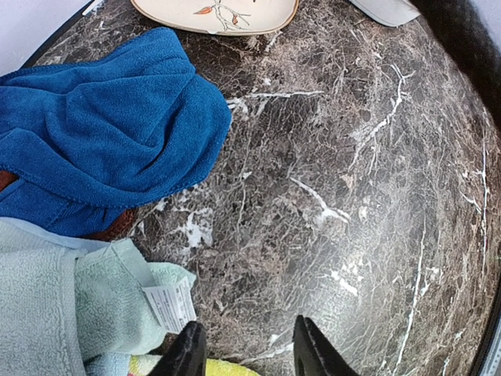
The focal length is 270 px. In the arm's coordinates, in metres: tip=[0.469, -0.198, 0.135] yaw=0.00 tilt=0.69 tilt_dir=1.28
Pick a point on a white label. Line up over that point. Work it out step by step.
White label: pixel (171, 303)
Going straight down, the gripper lands at: (216, 291)
Gap right in the image ≈ -0.032 m
Gap up in the image ≈ 0.003 m
Image right, in the arm's axes = (cos(yaw), sin(yaw)) = (cos(0.00), sin(0.00)) = (1.000, 0.000)
Image up, in the arm's axes = (-sin(yaw), cos(yaw)) = (0.000, 1.000)
Move = gap right × image right + gap up × image up = -0.032 × (1.000, 0.000) + 0.003 × (0.000, 1.000) = (-0.032, 0.003) m
Goal = tip + move = (0.469, -0.198) + (-0.032, 0.003) = (0.437, -0.195) m
Distance to move = √((-0.032)² + 0.003²) = 0.032 m
Already lined up (within 0.02 m)? 0.032 ≥ 0.02, so no
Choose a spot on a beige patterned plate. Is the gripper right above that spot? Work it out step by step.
Beige patterned plate: pixel (223, 17)
Going straight down, the gripper lands at: (216, 291)
Gap right in the image ≈ 0.000 m
Gap up in the image ≈ 0.266 m
Image right, in the arm's axes = (cos(yaw), sin(yaw)) = (cos(0.00), sin(0.00)) = (1.000, 0.000)
Image up, in the arm's axes = (-sin(yaw), cos(yaw)) = (0.000, 1.000)
Move = gap right × image right + gap up × image up = 0.000 × (1.000, 0.000) + 0.266 × (0.000, 1.000) = (0.000, 0.266) m
Goal = tip + move = (0.469, -0.198) + (0.000, 0.266) = (0.469, 0.068) m
Distance to move = √(0.000² + 0.266²) = 0.266 m
Lined up (within 0.02 m)? 0.266 ≥ 0.02, so no
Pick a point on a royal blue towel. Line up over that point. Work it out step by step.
Royal blue towel: pixel (106, 136)
Going straight down, the gripper lands at: (216, 291)
Gap right in the image ≈ -0.084 m
Gap up in the image ≈ 0.109 m
Image right, in the arm's axes = (cos(yaw), sin(yaw)) = (cos(0.00), sin(0.00)) = (1.000, 0.000)
Image up, in the arm's axes = (-sin(yaw), cos(yaw)) = (0.000, 1.000)
Move = gap right × image right + gap up × image up = -0.084 × (1.000, 0.000) + 0.109 × (0.000, 1.000) = (-0.084, 0.109) m
Goal = tip + move = (0.469, -0.198) + (-0.084, 0.109) = (0.385, -0.089) m
Distance to move = √((-0.084)² + 0.109²) = 0.138 m
Already lined up (within 0.02 m)? 0.138 ≥ 0.02, so no
